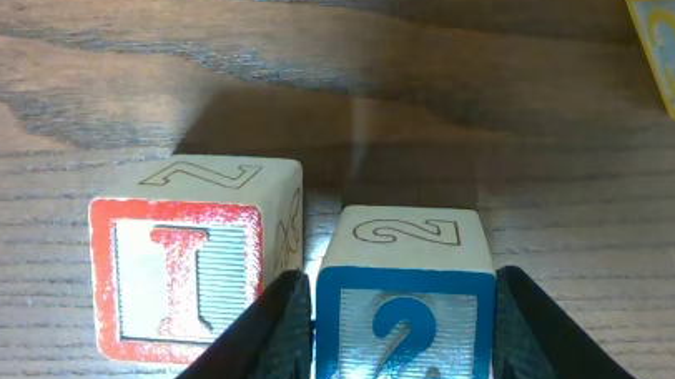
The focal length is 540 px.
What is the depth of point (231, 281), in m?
0.089
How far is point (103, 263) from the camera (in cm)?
9.0
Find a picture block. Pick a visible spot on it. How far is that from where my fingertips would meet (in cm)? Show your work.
Where the fingertips would meet: at (392, 310), depth: about 9.5 cm
Picture block: at (408, 273), depth: about 8.6 cm
Forward = object depth - fingertip depth = 8.6 - 9.5 = -0.9 cm
Right of the fingertips: about 0.2 cm
Down from the fingertips: about -0.9 cm
Straight-line distance = sqrt(forward^2 + right^2 + down^2) = sqrt((-0.9)^2 + 0.2^2 + (-0.9)^2) = 1.3 cm
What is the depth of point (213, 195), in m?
0.090
